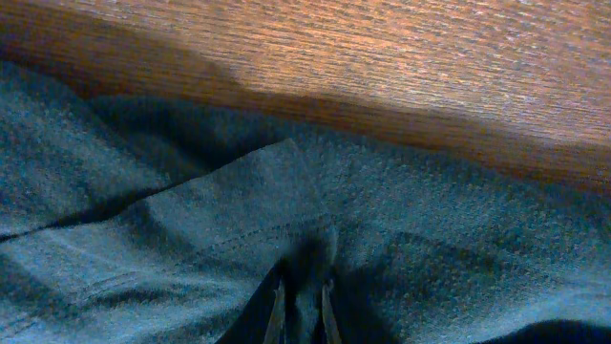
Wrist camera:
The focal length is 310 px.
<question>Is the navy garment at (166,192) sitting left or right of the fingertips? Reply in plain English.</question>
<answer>To center on the navy garment, the arm must translate left.</answer>
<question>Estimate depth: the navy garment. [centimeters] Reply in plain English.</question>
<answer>The navy garment lies at roughly 9.0 centimeters from the camera.</answer>
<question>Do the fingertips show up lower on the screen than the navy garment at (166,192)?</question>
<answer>Yes.</answer>
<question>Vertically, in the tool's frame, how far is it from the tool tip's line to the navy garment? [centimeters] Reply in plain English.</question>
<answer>To line the gripper up with the navy garment in its own frame, it must move 2.7 centimeters up.</answer>
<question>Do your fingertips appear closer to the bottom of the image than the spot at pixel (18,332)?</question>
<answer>No.</answer>
